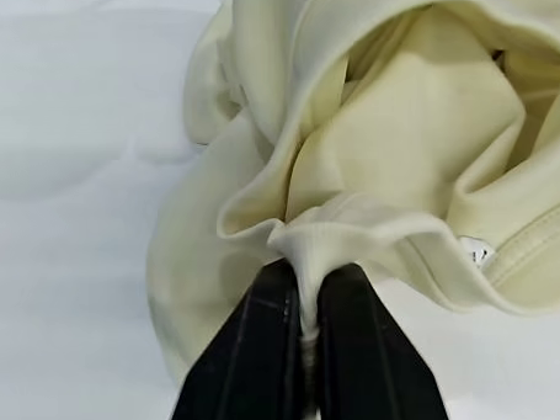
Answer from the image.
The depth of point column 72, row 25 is 0.190 metres.
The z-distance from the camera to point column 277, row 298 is 0.071 metres.
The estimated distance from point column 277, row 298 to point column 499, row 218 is 0.062 metres.
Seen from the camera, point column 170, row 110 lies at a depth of 0.173 metres.
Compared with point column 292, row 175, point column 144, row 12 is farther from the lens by 0.086 metres.
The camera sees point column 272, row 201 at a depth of 0.108 metres.
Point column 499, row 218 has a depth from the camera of 0.092 metres.
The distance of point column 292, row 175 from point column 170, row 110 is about 0.091 metres.
